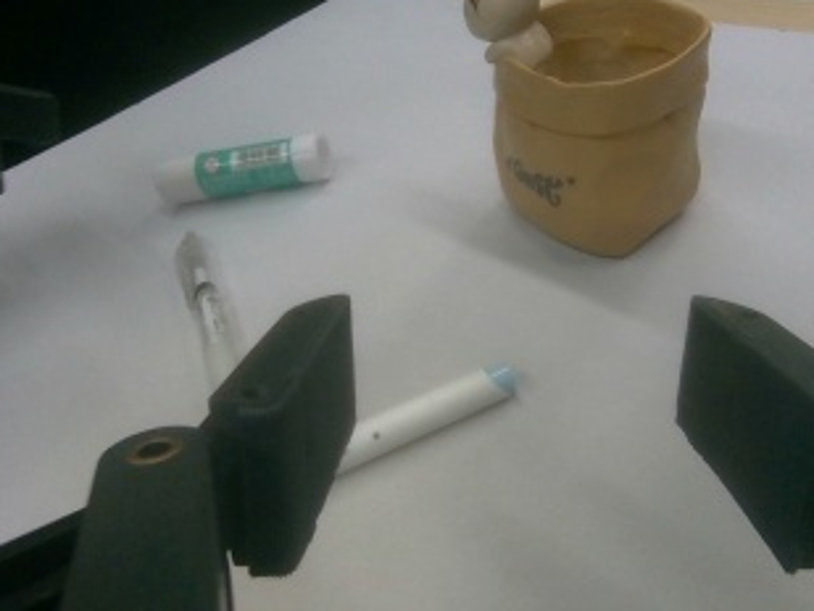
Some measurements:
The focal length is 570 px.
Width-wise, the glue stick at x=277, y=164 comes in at 2.5 cm.
